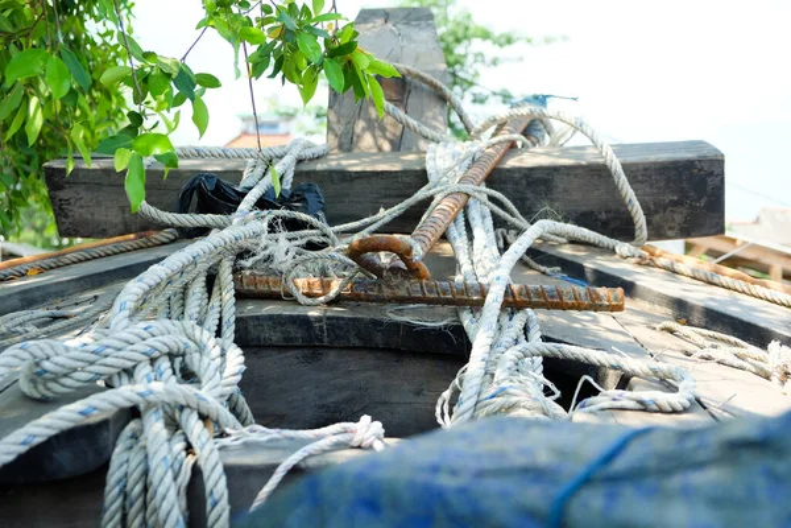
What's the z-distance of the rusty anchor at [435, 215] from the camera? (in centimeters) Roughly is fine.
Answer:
187 cm
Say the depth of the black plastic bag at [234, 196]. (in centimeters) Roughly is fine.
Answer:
201 cm
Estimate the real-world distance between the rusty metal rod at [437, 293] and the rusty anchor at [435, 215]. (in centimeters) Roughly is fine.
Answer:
26 cm
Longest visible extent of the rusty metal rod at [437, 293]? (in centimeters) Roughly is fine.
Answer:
56 cm
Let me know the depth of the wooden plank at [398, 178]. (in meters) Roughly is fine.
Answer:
2.23 m
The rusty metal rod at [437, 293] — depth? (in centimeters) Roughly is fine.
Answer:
164 cm
